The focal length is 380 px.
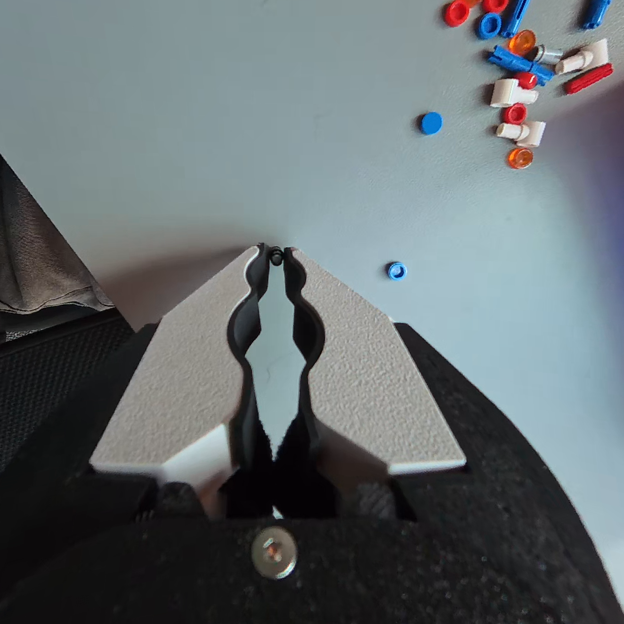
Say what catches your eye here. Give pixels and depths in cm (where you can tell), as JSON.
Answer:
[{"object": "table", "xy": [171, 34], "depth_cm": 12.6}, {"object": "tiny black pin", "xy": [276, 257]}]

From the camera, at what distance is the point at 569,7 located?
140 millimetres

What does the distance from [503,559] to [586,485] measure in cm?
20.6

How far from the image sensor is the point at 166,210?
0.478 ft

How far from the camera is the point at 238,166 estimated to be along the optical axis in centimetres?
14.4

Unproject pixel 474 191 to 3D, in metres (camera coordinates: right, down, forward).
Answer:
(0.065, -0.050, 0.159)

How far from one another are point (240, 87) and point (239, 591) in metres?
0.148

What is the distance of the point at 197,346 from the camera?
0.087 m

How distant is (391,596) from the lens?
49mm

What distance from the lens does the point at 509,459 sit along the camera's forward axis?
0.070m

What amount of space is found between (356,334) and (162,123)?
0.110m

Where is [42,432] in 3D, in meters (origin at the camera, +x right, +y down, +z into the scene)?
(-0.050, 0.022, 0.066)

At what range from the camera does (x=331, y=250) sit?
16.0cm

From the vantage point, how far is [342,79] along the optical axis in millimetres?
138

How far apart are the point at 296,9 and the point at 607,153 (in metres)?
0.135
